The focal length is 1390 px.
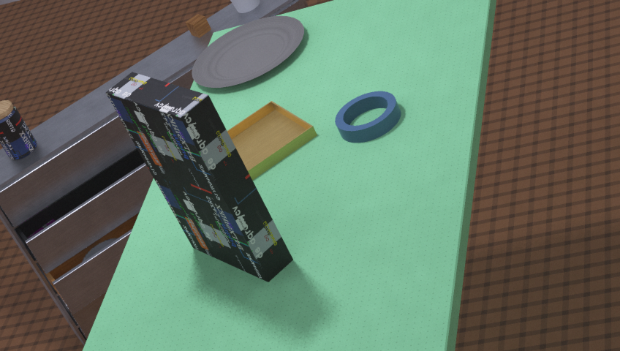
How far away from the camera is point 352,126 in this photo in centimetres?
219.2

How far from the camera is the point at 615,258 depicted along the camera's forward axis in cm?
305.5

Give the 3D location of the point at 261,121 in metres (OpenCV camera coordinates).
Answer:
(-0.082, -0.091, 2.358)

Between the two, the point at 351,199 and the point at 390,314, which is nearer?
the point at 390,314

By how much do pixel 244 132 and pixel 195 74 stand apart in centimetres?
26.5

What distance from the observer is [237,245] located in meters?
1.98

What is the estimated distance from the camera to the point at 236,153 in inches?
74.92

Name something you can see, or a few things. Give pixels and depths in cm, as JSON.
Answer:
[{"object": "tray", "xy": [269, 137], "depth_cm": 230.5}, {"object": "box", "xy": [200, 173], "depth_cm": 190.9}]

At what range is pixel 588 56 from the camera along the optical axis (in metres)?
3.73

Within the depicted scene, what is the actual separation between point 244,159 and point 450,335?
0.63 metres

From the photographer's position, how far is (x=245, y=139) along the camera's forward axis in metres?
2.33

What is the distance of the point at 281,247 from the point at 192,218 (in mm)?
151

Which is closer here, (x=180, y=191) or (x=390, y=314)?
(x=390, y=314)

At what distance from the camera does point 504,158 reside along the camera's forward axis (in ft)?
11.52

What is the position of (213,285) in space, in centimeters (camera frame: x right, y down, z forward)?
(-14.1, 16.1, 203.6)

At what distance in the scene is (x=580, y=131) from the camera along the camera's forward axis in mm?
3480

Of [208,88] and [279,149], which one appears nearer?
[279,149]

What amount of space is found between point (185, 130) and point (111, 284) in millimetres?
397
